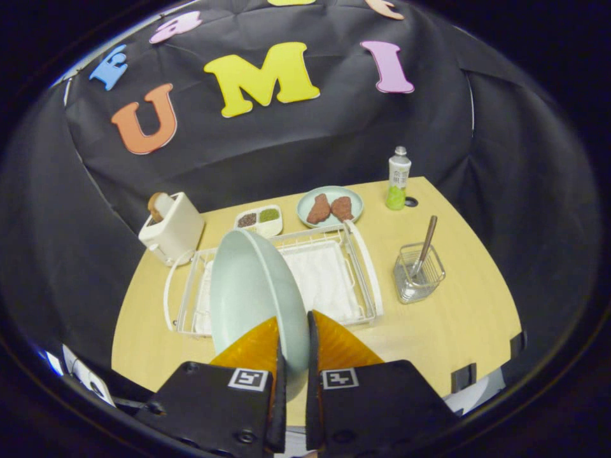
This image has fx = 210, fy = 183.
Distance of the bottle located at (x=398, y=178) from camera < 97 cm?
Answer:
Yes.
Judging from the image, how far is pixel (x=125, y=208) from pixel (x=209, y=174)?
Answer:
50.4 cm
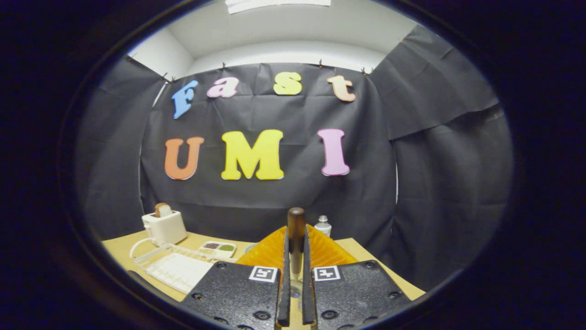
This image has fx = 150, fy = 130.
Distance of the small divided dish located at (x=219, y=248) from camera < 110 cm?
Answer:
Yes.
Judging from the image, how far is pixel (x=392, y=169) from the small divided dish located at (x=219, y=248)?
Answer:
110.6 cm
